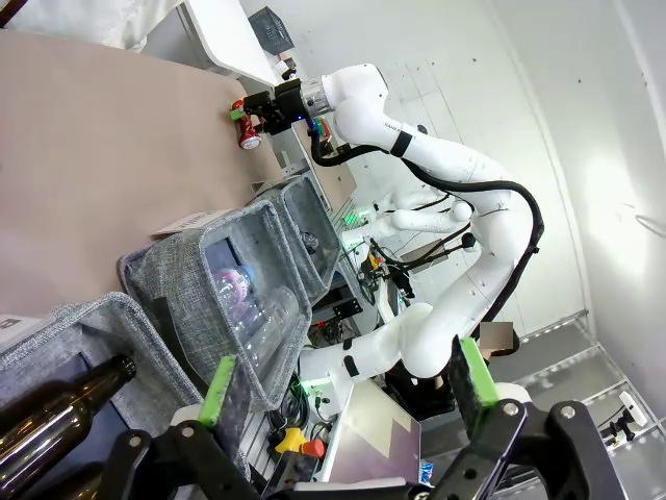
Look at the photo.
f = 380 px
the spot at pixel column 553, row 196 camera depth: 325.3 centimetres
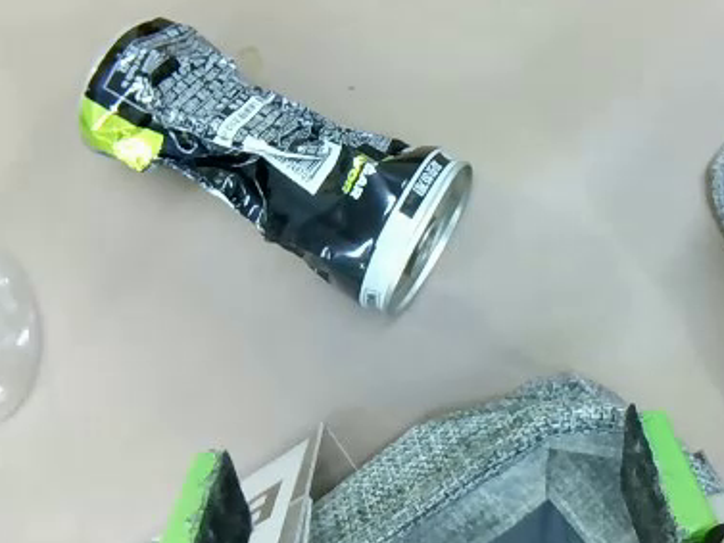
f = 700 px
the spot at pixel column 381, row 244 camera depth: 19.1 centimetres
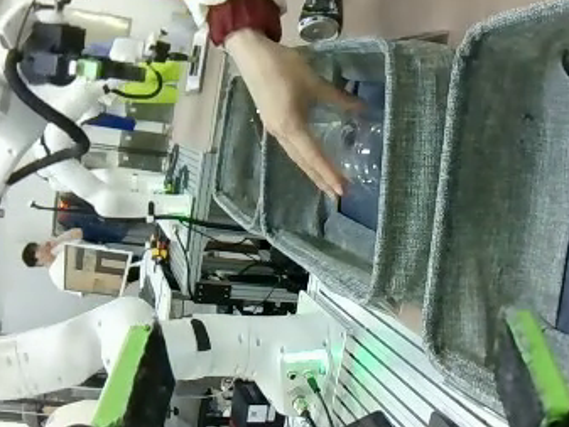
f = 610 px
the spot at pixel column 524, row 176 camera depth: 40.3 centimetres
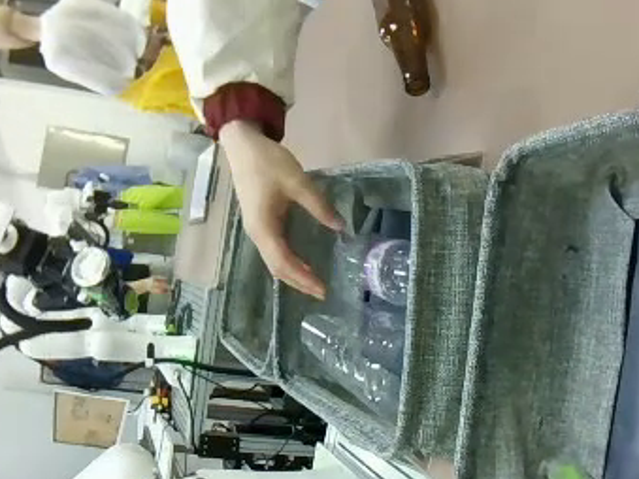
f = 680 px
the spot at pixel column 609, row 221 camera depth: 39.0 centimetres
